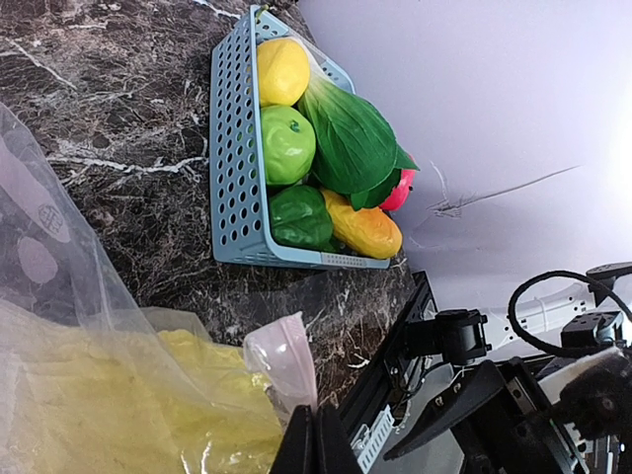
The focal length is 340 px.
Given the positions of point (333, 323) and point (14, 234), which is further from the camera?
point (333, 323)

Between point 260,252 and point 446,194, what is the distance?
1.698ft

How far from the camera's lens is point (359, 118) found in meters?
0.310

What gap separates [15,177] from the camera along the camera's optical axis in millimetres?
173

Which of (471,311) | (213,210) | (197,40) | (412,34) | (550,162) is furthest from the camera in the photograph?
(412,34)

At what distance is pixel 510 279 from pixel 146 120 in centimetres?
70.8

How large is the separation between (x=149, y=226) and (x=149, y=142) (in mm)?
80

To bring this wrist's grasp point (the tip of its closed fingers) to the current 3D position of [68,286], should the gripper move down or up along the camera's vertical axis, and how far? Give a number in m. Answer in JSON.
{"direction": "up", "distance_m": 0.021}

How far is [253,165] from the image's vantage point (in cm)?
27.3

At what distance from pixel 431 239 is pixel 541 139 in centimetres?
31.8

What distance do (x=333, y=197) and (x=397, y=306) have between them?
321 mm

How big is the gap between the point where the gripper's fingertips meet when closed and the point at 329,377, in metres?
0.322

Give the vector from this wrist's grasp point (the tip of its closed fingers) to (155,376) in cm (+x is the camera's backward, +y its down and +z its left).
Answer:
(-11.2, 4.2, 10.7)

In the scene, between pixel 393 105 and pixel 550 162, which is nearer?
pixel 550 162

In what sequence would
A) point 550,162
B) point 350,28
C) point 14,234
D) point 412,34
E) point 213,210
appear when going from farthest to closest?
point 350,28 → point 412,34 → point 550,162 → point 213,210 → point 14,234

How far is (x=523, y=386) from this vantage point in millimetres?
163

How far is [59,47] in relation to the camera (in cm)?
21.3

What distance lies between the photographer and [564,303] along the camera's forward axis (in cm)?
40.3

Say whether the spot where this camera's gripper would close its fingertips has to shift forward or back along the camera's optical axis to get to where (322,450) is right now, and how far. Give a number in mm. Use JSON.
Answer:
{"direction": "back", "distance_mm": 26}

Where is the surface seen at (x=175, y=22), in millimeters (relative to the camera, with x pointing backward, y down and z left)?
(-330, -261, 160)

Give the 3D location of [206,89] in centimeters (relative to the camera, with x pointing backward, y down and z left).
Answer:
(-34.9, -16.9, 11.4)

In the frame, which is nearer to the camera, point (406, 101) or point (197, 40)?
point (197, 40)

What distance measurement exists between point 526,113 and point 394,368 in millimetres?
524

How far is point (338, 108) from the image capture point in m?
0.315

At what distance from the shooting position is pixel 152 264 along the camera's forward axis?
0.256m

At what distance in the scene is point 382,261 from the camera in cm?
38.6

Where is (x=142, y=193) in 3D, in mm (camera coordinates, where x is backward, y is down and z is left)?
(-263, -38, 140)
